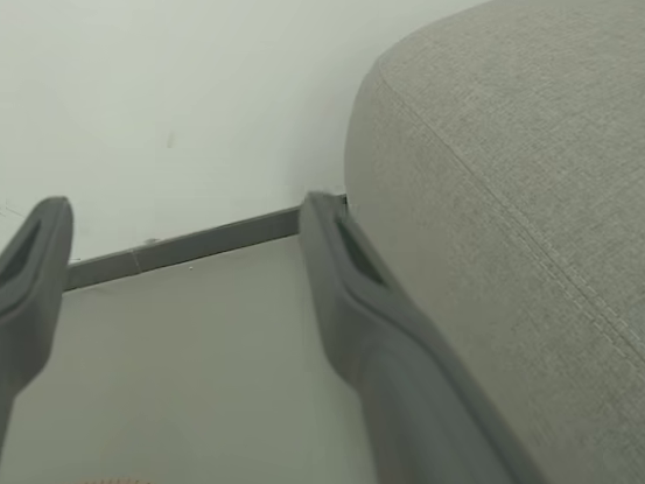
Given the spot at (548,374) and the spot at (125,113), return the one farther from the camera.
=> The spot at (125,113).
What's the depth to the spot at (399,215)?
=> 43.6 cm.
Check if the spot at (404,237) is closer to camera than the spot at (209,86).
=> Yes.
